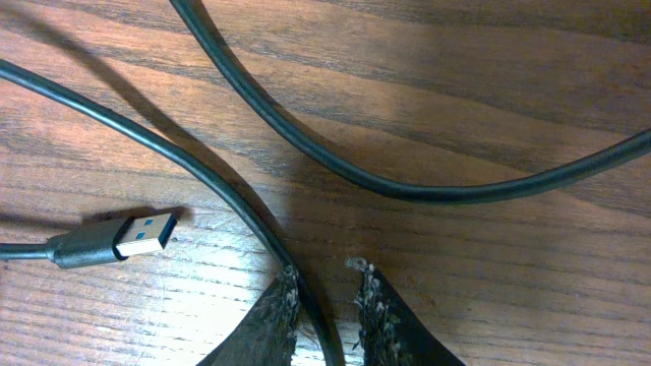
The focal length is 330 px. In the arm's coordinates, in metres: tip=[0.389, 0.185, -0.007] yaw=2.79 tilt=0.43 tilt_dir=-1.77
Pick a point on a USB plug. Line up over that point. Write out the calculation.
USB plug: at (116, 242)
Where the gripper would land: (322, 299)
Offset right in the image ≈ -0.058 m
Offset up in the image ≈ 0.017 m
Image right, in the arm's axes = (cos(yaw), sin(yaw)) = (cos(2.79), sin(2.79)) = (-0.939, 0.344)
Image up, in the arm's axes = (-sin(yaw), cos(yaw)) = (-0.344, -0.939)
Move = offset right × image right + offset up × image up = -0.058 × (-0.939, 0.344) + 0.017 × (-0.344, -0.939) = (0.049, -0.036) m
Goal = tip + move = (0.389, 0.185) + (0.049, -0.036) = (0.438, 0.149) m
Distance to move = √(0.049² + (-0.036)²) = 0.061 m
Lined up before moving (within 0.02 m)? 0.061 ≥ 0.02, so no
